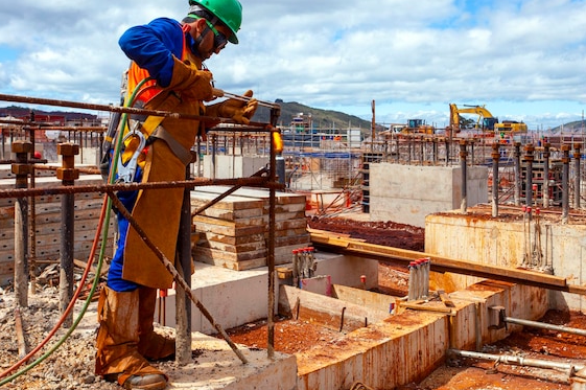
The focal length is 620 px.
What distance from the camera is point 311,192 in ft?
85.5

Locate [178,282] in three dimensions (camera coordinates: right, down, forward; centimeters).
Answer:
(-65, 49, 349)

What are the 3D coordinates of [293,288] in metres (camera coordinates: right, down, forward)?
(0.00, 1.42, 9.49)

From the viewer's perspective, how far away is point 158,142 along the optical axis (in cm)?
345

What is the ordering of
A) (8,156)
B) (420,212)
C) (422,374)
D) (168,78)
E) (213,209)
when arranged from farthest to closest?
(8,156), (420,212), (213,209), (422,374), (168,78)

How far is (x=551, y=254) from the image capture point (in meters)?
10.5

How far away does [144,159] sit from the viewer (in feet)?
11.2

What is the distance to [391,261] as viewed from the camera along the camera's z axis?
1022cm

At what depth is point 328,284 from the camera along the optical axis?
33.2ft

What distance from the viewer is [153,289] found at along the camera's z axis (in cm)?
363

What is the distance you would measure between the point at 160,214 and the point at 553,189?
562 inches

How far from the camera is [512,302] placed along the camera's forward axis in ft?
29.4

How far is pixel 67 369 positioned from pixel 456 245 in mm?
9348

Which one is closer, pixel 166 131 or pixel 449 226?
pixel 166 131

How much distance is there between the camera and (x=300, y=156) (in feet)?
111

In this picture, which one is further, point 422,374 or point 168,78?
point 422,374

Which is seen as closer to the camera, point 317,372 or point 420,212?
point 317,372

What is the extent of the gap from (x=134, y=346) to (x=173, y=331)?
36.7 inches

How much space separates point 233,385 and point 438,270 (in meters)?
6.82

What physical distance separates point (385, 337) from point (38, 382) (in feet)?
12.6

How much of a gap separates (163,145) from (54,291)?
122 inches

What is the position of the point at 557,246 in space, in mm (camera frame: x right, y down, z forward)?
(4376, 847, 10374)

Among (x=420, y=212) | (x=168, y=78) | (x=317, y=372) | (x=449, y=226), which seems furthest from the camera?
(x=420, y=212)
